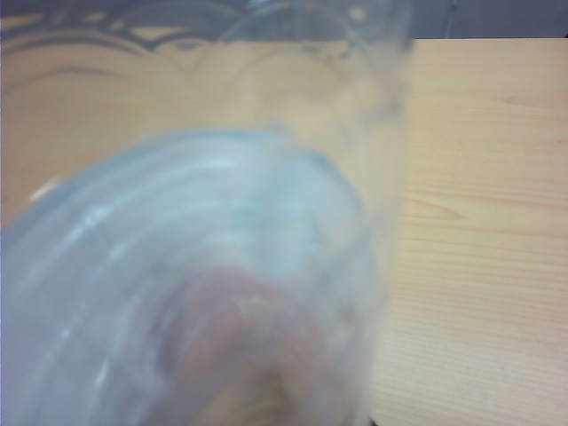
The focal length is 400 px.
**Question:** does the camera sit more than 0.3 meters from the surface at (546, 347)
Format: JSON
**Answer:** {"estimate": false}

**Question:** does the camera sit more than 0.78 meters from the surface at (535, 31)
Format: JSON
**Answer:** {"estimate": true}

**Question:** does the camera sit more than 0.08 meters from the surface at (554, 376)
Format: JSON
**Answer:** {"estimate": true}

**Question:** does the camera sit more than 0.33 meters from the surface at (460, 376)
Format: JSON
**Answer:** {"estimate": false}

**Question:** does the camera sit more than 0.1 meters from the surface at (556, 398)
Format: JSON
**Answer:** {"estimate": true}

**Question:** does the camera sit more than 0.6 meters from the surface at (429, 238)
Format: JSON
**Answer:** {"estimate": false}

